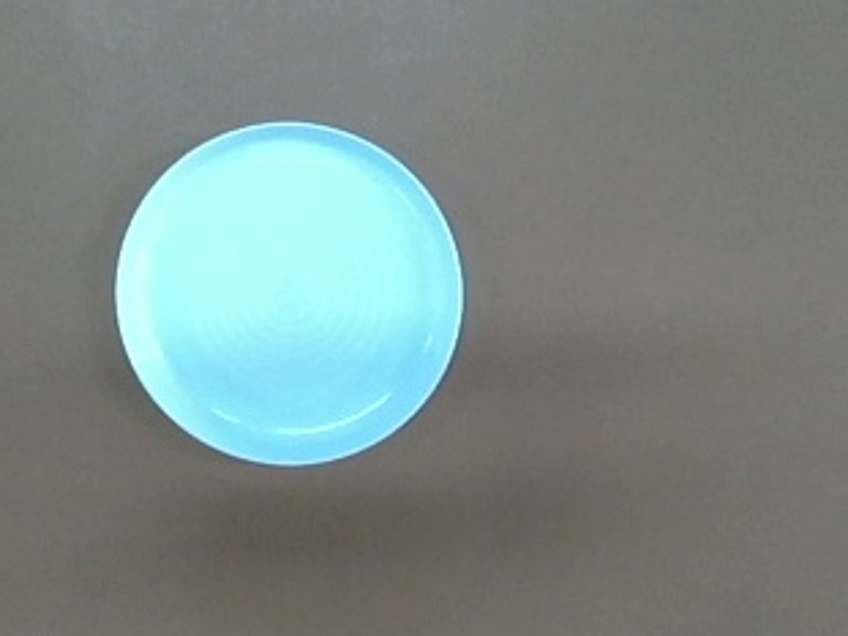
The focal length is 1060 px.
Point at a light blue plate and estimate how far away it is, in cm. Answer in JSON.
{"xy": [290, 274], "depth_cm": 58.0}
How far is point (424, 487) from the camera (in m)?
0.61
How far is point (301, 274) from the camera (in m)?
0.58
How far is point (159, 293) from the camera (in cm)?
57.7
